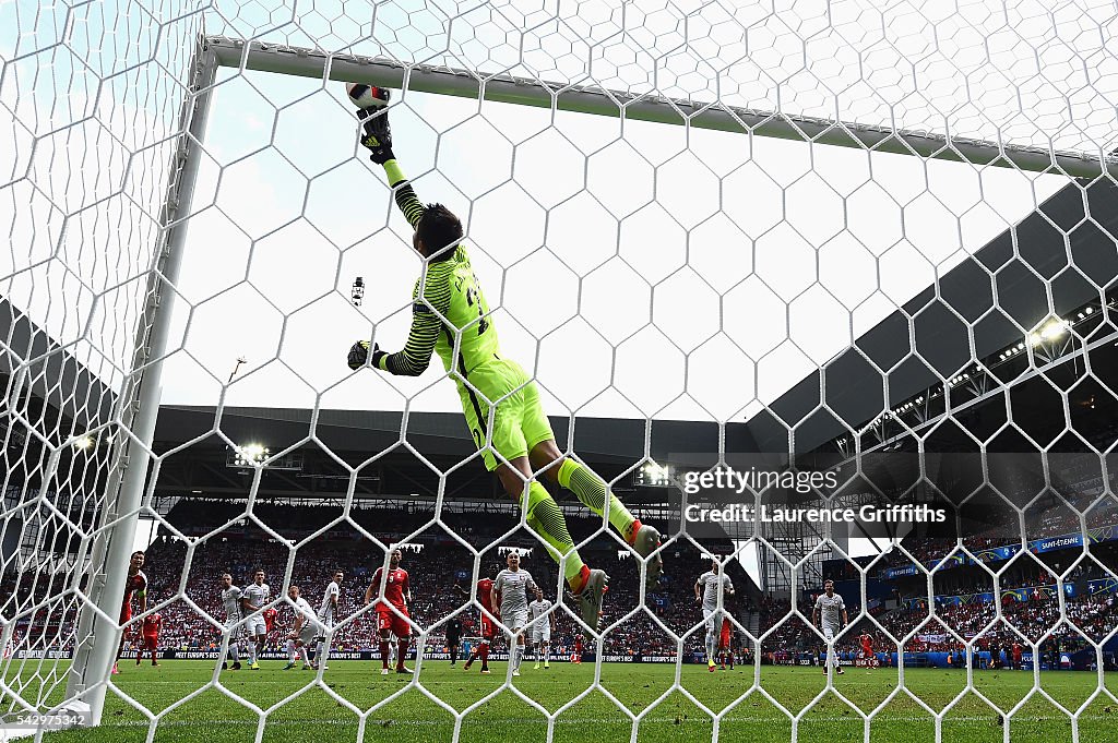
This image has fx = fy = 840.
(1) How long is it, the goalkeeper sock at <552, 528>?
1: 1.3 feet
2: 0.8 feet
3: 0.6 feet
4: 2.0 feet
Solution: 1
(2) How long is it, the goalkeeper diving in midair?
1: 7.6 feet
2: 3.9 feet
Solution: 1
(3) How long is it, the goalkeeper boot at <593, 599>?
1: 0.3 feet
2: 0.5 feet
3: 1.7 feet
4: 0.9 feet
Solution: 4
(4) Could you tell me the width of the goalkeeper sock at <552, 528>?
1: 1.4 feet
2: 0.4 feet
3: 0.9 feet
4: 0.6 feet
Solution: 2
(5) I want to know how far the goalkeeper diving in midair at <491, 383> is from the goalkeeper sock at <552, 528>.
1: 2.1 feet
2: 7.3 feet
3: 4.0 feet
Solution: 1
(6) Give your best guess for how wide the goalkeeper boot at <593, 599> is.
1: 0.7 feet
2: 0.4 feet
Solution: 2
